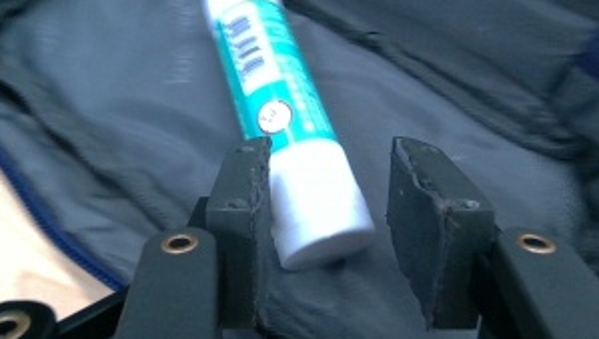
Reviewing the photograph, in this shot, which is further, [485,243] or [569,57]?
[569,57]

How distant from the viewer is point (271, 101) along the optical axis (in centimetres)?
11.3

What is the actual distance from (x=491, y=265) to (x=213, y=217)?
1.75 inches

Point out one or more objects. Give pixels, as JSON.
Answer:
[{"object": "stick", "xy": [273, 75]}]

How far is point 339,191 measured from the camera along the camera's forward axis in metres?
0.096

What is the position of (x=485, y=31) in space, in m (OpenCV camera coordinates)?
(0.055, -0.041, 0.127)

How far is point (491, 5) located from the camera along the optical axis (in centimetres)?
12.1

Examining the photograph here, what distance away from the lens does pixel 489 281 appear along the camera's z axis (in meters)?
0.068

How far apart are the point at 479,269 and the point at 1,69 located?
15.7 centimetres

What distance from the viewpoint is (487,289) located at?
0.069m

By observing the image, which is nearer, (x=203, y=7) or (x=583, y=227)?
(x=583, y=227)

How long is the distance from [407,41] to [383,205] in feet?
0.206

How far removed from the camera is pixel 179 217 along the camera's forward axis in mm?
126

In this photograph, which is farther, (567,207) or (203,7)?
(203,7)

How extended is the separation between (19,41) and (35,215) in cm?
8.7

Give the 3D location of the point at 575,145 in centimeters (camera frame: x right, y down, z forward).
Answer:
(8.0, -0.7, 12.7)

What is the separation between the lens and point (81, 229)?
109mm

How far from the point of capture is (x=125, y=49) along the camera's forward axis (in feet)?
0.522
